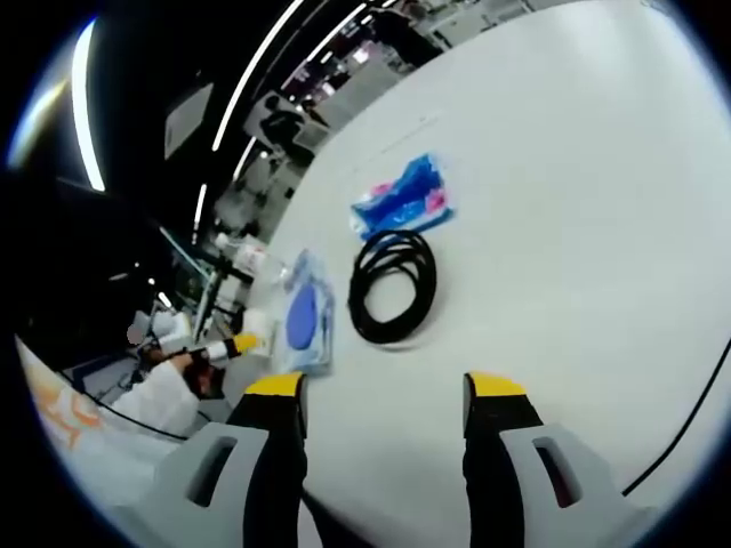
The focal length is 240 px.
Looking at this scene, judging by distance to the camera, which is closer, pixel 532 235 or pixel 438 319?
pixel 532 235

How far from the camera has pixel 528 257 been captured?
0.489 ft

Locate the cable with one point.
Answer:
[391, 285]

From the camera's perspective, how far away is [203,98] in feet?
6.511

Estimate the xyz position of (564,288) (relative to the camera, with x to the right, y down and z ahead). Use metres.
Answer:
(0.117, 0.014, 0.119)

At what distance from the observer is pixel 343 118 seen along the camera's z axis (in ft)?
3.356

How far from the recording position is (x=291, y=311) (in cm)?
36.6

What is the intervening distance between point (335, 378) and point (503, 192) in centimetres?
24.9

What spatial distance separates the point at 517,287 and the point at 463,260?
5.6cm

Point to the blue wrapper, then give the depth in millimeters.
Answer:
(402,196), 268 millimeters

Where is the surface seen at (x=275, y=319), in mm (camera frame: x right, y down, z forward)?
(-204, 104, 441)

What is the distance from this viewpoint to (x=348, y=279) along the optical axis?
12.12 inches

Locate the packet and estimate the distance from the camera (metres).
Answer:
(304,317), 0.325 metres

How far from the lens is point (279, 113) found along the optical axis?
8.421 feet

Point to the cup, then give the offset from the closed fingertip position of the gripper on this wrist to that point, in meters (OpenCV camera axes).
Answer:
[258,331], offset (-0.221, 0.058, 0.248)

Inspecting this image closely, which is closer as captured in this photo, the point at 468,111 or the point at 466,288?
the point at 466,288

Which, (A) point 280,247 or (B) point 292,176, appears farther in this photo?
(B) point 292,176

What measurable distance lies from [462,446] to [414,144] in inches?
15.92

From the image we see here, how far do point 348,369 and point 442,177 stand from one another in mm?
221

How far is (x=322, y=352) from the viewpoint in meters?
0.256

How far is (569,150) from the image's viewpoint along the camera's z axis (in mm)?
148
